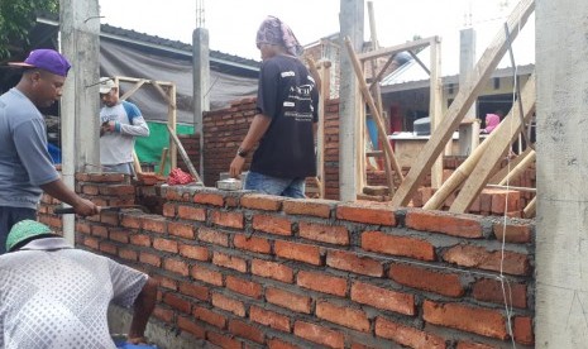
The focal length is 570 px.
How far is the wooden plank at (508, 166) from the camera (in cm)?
329.7
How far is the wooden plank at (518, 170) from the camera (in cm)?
282.0
